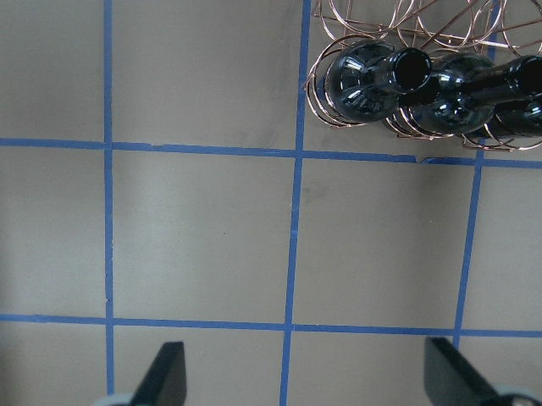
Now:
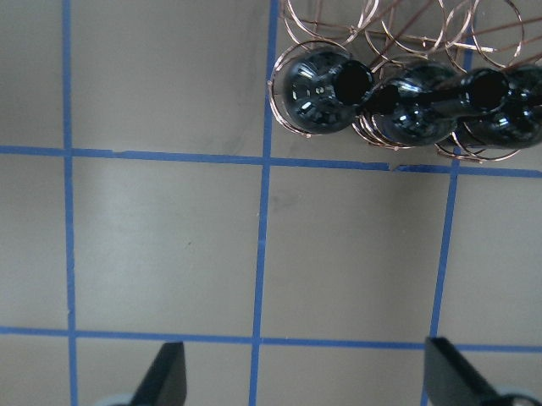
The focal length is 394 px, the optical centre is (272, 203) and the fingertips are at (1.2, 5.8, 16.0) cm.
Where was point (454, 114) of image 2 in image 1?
[496, 101]
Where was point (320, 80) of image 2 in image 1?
[369, 71]
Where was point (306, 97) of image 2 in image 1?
[356, 86]
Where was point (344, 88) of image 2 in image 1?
[404, 74]
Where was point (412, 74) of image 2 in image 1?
[451, 65]
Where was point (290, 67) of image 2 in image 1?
[336, 59]
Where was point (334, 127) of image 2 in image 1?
[376, 116]
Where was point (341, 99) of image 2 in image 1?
[402, 83]
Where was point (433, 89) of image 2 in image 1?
[473, 79]
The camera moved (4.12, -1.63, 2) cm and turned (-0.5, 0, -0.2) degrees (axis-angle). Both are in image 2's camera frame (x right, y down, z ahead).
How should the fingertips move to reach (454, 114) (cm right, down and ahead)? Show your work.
Match in image 1: (496, 101)
Lens distortion: small
Without the rotation = (496, 101) rotated by (0.5, 0, 0.2) degrees = (497, 98)
Disparity in x = 497 - 454 = 43 px
Pixels from centre = 497 - 272 = 225 px
Depth = (focal length * move right - pixels from centre * move ahead) / disparity = (394 * 4.12 - 225 * 2) / 43 = (1623.28 - 450) / 43 = 1173.28 / 43 = 27.3 cm
Right of the camera = (x - centre x) * depth / focal length = (454 - 272) * 27.3 / 394 = 12.6 cm
Down from the camera = (y - centre y) * depth / focal length = (114 - 203) * 27.3 / 394 = -6.2 cm
Offset = (right, down, depth) - fingertips = (12.6, -6.2, 27.3) - (1.2, 5.8, 16.0) = (11.4, -12.0, 11.3) cm
Would the fingertips close on that exact spot? no
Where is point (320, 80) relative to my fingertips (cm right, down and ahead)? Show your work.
Match in image 1: (369, 71)
Lens distortion: small
Without the rotation = (369, 71) rotated by (0.5, 0, 0.2) degrees = (370, 68)
Disparity in x = 370 - 320 = 50 px
Pixels from centre = 370 - 272 = 98 px
Depth = (focal length * move right - pixels from centre * move ahead) / disparity = (394 * 4.12 - 98 * 2) / 50 = (1623.28 - 196) / 50 = 1427.28 / 50 = 28.5 cm
Right of the camera = (x - centre x) * depth / focal length = (320 - 272) * 28.5 / 394 = 3.5 cm
Down from the camera = (y - centre y) * depth / focal length = (80 - 203) * 28.5 / 394 = -8.9 cm
Offset = (right, down, depth) - fingertips = (3.5, -8.9, 28.5) - (1.2, 5.8, 16.0) = (2.3, -14.7, 12.5) cm
Would the fingertips close on that exact spot? no
